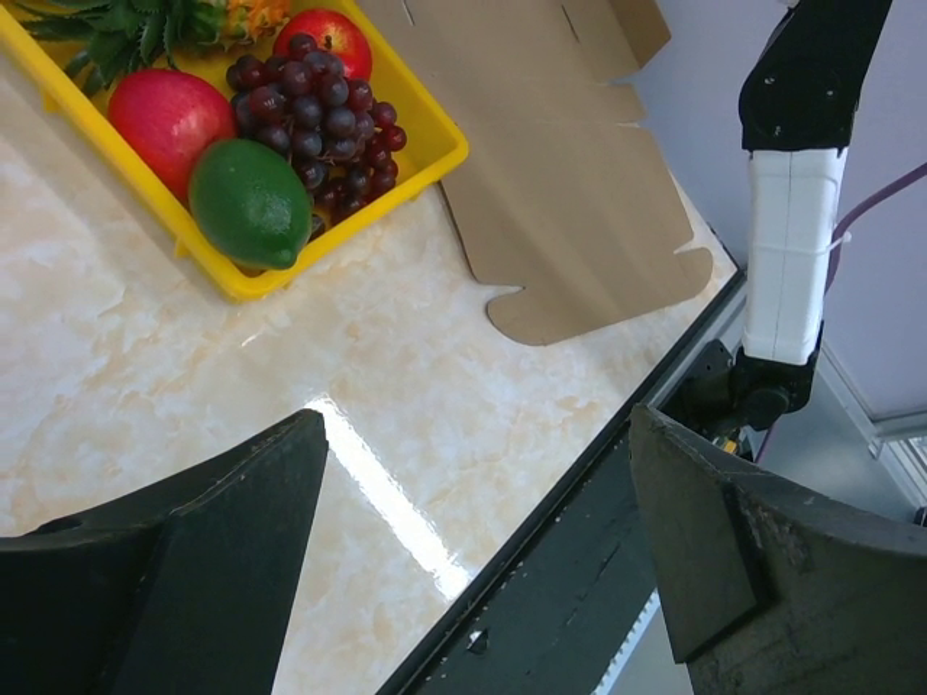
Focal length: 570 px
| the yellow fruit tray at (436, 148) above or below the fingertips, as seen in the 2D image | above |
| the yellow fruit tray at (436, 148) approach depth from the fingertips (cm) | 36.8 |
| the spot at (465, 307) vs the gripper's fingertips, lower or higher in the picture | higher |
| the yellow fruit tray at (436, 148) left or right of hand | left |
